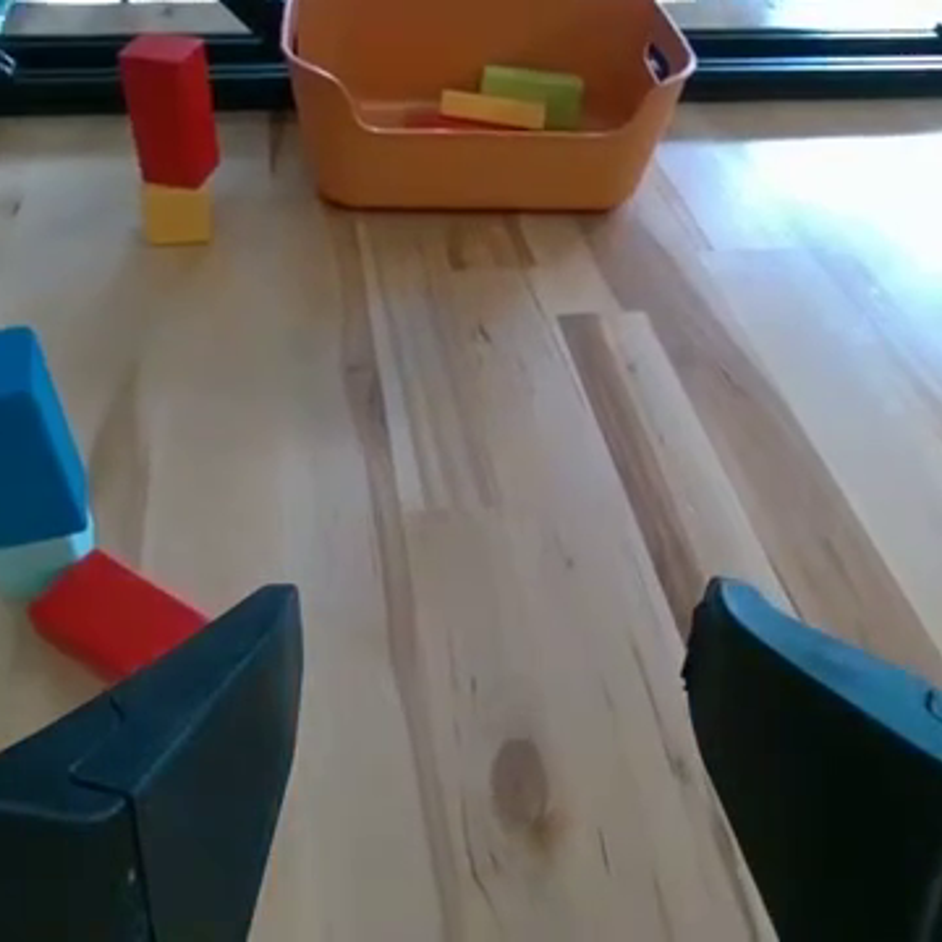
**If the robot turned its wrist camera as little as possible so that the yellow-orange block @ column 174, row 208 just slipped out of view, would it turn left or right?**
Right

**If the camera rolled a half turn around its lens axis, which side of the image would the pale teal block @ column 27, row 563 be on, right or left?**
Right

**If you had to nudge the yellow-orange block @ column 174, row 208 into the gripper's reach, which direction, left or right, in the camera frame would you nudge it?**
Right

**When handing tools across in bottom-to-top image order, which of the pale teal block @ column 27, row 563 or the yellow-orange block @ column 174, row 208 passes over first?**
The pale teal block

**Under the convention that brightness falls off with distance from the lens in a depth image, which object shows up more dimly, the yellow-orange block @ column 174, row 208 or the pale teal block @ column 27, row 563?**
The yellow-orange block

